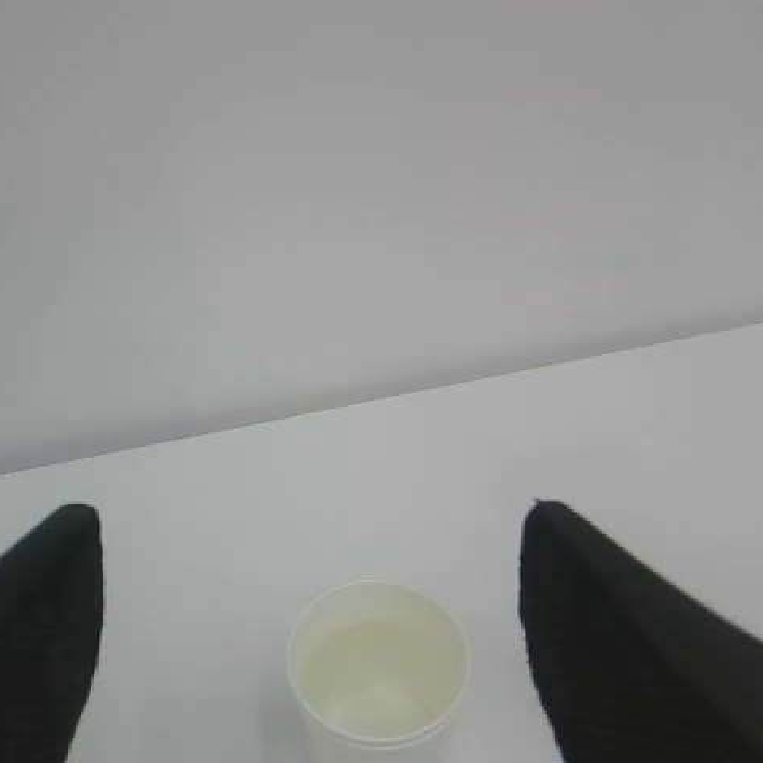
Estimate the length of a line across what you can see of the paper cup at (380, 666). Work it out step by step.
Actual size ≈ 7.1 cm
Edge pixels: (286, 666), (468, 666)
Size in pixels = 468 - 286 = 182 px
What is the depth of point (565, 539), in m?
0.100
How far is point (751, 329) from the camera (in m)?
0.644
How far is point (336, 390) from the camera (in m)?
0.617
